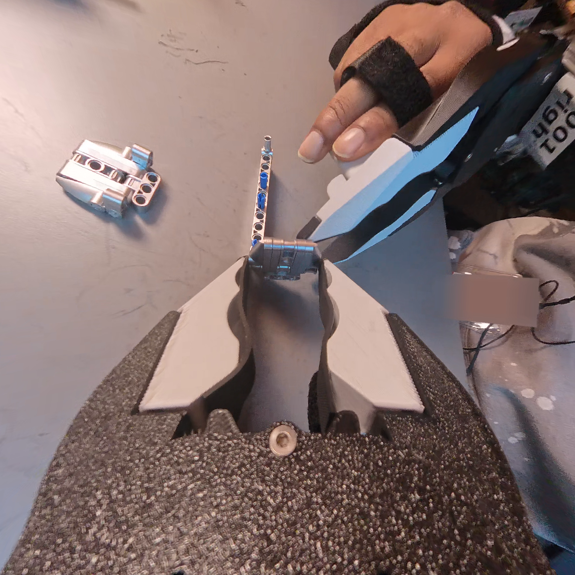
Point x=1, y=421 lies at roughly 4 inches from the camera.
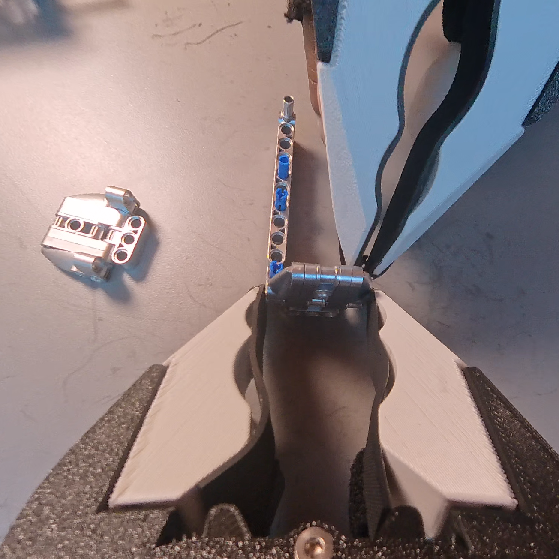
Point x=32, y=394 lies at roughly 6 inches from the camera.
